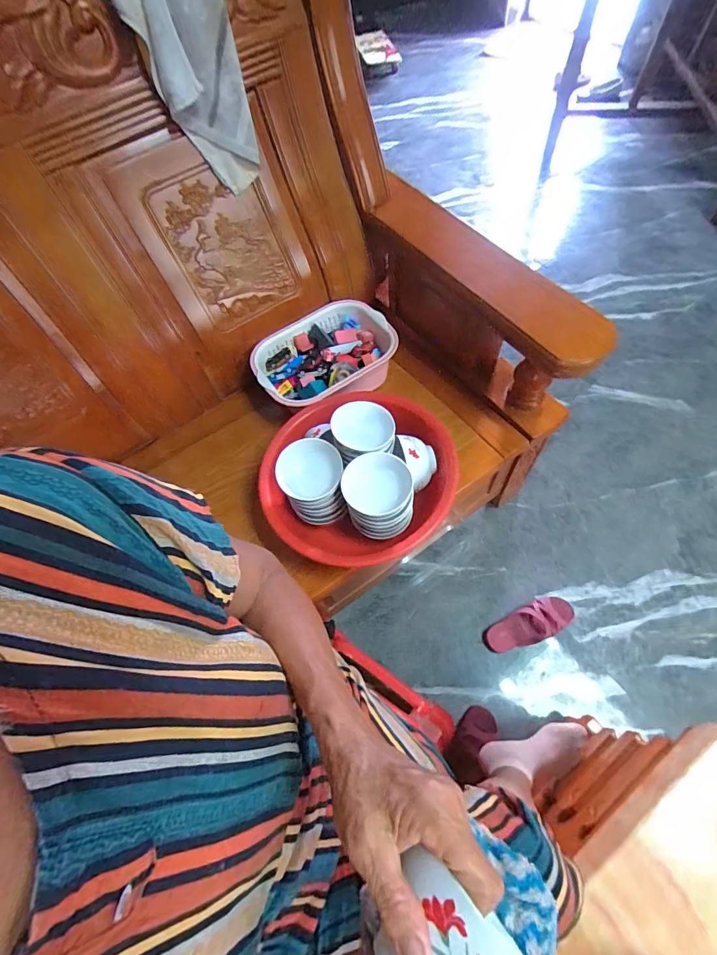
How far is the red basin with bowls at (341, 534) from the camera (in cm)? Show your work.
Edge pixels: (257, 482), (458, 482)
Actual size parallel to the image plane ≈ 36.3 cm
Size in pixels = 458 - 257 = 201 px
Focal length ≈ 420 px
Distance from the camera = focal length × actual size / size in pixels = 420 × 36.3 / 201 = 75.9 cm
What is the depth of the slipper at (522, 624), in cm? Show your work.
Edge pixels: (487, 649), (570, 603)
Actual size parallel to the image plane ≈ 22.9 cm
Size in pixels = √((570 - 487)² + (649 - 603)²) = 95 px
Distance from the camera = focal length × actual size / size in pixels = 420 × 22.9 / 95 = 101.2 cm
